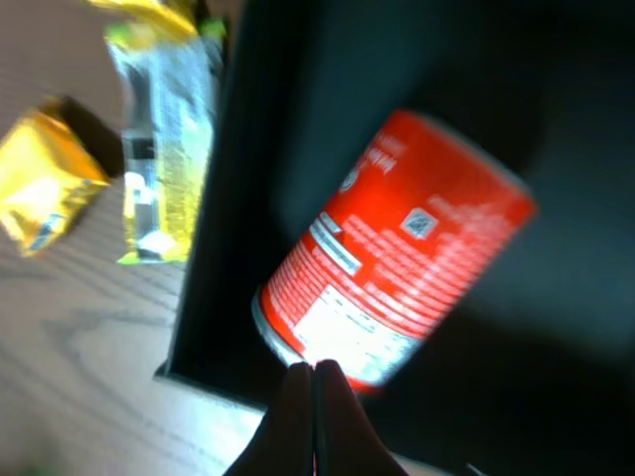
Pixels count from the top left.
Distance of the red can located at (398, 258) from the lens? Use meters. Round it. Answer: It's about 0.15 m away.
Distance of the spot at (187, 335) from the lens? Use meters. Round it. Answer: It's about 0.17 m away.
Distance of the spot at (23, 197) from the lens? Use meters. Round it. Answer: It's about 0.22 m away.
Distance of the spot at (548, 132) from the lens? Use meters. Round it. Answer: It's about 0.20 m away.
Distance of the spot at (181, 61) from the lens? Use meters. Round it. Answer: It's about 0.21 m away.
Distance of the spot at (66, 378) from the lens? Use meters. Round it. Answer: It's about 0.27 m away.
